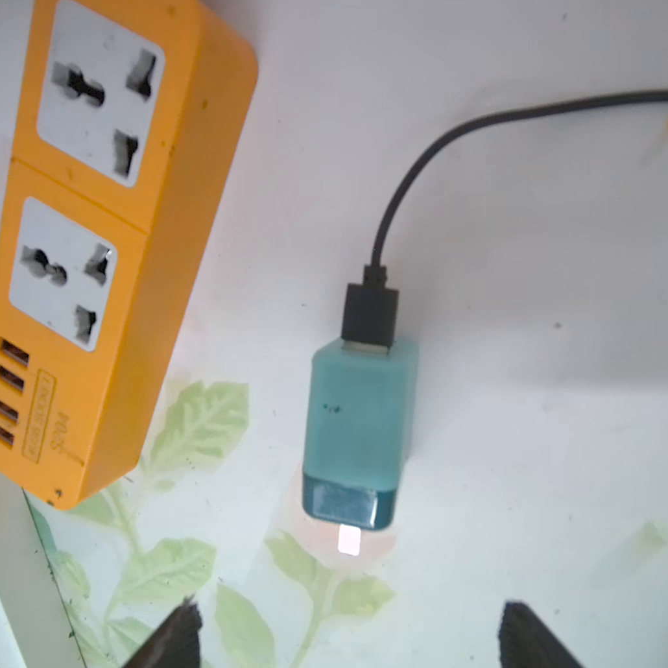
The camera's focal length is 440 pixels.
Aligning the claw with the teal adapter near (363, 382) in the gripper's frame takes 0 cm right and 3 cm up.
Along the tool axis, the teal adapter near (363, 382) sits beyond the tool tip by 4 cm.
